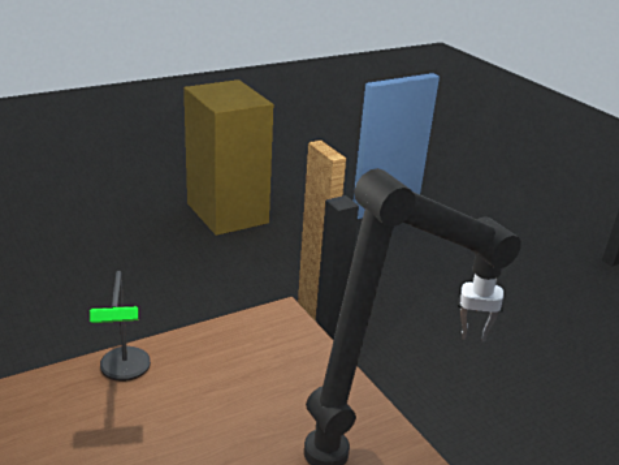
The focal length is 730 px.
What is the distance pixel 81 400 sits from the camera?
1.587 metres

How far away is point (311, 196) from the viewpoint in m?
2.713

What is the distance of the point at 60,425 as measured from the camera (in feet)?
4.984

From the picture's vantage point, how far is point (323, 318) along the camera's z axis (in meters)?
2.597

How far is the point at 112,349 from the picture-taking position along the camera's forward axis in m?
1.716

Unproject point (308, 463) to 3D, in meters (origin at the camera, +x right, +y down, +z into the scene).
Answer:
(-0.001, 0.471, 1.469)

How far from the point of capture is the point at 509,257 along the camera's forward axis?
4.548 feet

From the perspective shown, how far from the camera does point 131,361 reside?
1684mm

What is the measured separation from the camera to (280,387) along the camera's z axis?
5.472 feet

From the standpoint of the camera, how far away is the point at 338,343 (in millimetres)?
1343
